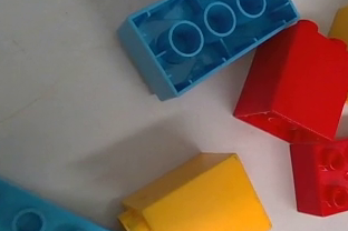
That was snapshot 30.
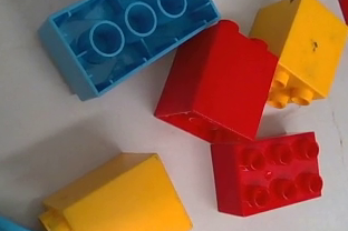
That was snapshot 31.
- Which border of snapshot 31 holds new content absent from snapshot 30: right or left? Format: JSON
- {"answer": "right"}
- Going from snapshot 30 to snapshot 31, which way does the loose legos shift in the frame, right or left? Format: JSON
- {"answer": "left"}
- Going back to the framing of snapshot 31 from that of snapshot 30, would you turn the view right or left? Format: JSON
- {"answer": "right"}
